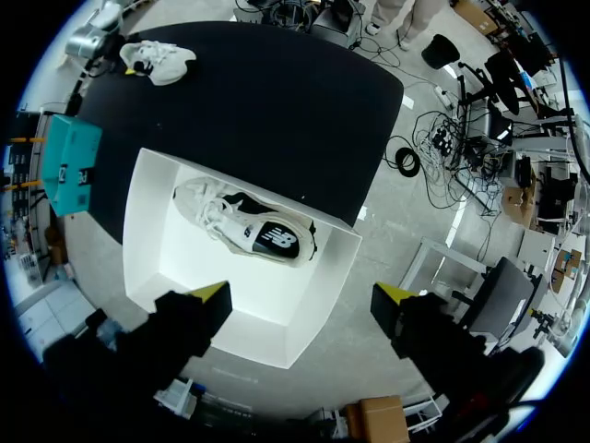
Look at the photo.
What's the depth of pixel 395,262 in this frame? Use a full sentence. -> The camera depth at pixel 395,262 is 1.27 m.
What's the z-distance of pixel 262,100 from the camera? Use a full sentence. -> From the lens, pixel 262,100 is about 0.35 m away.
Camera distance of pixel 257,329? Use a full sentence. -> The camera depth at pixel 257,329 is 0.38 m.
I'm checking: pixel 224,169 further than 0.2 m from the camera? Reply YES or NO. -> YES
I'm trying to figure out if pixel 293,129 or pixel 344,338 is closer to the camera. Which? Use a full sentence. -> Of the two, pixel 293,129 and pixel 344,338, the one nearest the camera is pixel 293,129.
